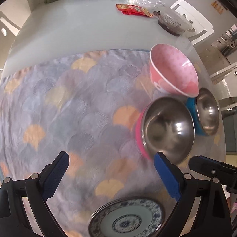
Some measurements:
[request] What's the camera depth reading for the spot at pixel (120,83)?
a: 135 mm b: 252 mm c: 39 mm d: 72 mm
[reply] b
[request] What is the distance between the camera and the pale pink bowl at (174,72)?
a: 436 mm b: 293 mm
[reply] b
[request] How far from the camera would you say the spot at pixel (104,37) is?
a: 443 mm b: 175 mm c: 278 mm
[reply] c
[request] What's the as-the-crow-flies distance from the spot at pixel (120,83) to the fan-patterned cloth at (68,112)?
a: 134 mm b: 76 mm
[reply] a
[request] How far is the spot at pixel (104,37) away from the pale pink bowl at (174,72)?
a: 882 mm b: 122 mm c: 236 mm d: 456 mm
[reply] c
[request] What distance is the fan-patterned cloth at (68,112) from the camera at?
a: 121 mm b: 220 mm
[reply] b
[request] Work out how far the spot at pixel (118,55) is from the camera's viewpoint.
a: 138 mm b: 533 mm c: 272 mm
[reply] c
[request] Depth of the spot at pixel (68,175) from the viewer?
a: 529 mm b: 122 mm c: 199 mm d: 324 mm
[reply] c
